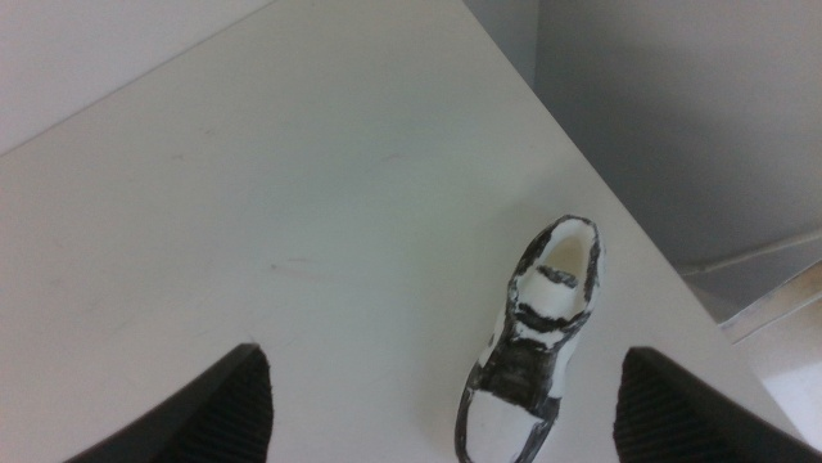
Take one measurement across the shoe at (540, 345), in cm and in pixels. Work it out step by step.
Actual size ≈ 4.4 cm
Endpoints: (494, 330), (570, 356)
Apparent size = √((570 - 494)² + (356 - 330)²) = 80 px
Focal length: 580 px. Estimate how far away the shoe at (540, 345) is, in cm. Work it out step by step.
Depth = focal length × actual size / apparent size = 580 × 4.4 / 80 = 31.9 cm
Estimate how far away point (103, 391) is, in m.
0.421
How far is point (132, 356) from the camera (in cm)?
42.7
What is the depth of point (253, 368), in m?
0.107
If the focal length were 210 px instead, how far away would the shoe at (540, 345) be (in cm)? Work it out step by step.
Depth = focal length × actual size / apparent size = 210 × 4.4 / 80 = 11.6 cm
